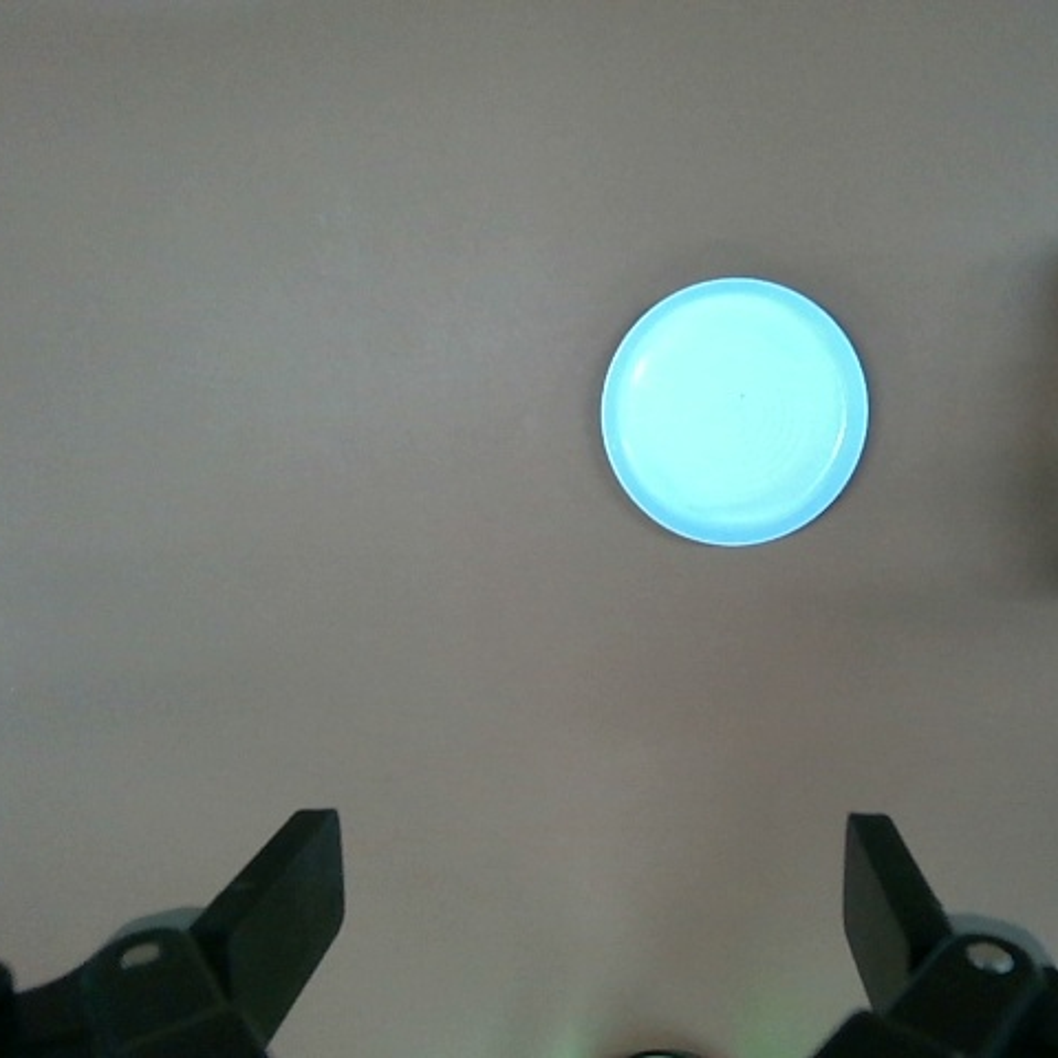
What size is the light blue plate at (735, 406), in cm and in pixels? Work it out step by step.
Actual size: about 18.5 cm
Edge pixels: (735, 278), (735, 545)
Size in pixels = 545 - 278 = 267 px
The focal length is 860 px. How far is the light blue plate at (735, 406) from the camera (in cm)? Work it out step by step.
Depth = focal length * actual size / size in pixels = 860 * 18.5 / 267 = 59.6 cm
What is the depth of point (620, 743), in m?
0.664
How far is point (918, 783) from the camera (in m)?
0.653
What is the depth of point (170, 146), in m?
0.610
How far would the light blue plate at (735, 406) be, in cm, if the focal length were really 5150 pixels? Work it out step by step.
Depth = focal length * actual size / size in pixels = 5150 * 18.5 / 267 = 356.8 cm
